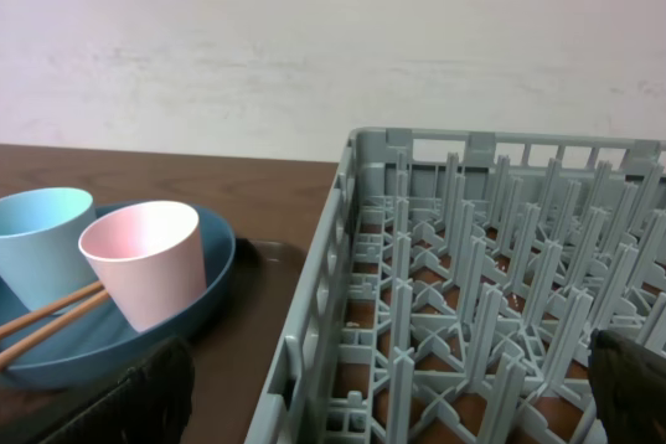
> Suppose the wooden chopstick located at (89, 303) gets flicked horizontally so it crosses the whole picture before leaving. Does it go left or right?
right
> If I push the wooden chopstick located at (89, 303) from its right side, will it move away from the centre or toward the centre of the photo?
away from the centre
> With pixel columns counted from the left edge, is the blue plate located at (103, 328)'s column minus the centre column negative or positive?
negative
